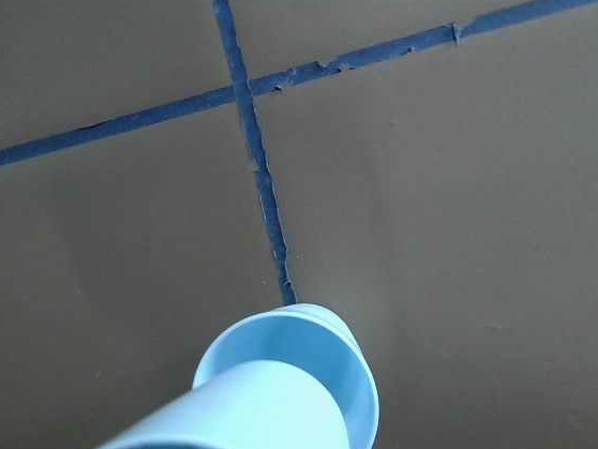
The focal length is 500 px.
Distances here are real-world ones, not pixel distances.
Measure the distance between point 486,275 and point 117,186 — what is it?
0.220m

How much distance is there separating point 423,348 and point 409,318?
0.060 feet

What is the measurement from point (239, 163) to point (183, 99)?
0.051 meters

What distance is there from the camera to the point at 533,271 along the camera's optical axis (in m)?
0.269

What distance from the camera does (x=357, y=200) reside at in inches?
11.05

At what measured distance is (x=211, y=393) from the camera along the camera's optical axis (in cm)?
13.0

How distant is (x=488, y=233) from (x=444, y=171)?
4.1 centimetres

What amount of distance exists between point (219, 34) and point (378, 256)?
15.9 cm

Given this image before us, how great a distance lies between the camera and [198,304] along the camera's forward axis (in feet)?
0.965

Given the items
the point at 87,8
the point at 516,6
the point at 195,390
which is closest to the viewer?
the point at 195,390

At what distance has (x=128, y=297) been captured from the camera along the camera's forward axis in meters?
0.300

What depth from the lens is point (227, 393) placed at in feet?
0.423

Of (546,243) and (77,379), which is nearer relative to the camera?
(546,243)

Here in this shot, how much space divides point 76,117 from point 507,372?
291mm

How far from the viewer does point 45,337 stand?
30.7 cm

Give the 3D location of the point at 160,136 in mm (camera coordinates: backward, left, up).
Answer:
(-295, 83, 52)

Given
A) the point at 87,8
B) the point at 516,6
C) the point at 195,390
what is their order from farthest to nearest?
1. the point at 87,8
2. the point at 516,6
3. the point at 195,390

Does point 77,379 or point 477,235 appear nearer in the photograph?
point 477,235

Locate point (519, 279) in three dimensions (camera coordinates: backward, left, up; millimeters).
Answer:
(-270, -121, -30)

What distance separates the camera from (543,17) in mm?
266

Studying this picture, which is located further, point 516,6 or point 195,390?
point 516,6

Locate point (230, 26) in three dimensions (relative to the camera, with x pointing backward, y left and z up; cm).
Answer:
(-28.8, 4.0, 11.6)

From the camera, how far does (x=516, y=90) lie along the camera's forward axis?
0.880 ft
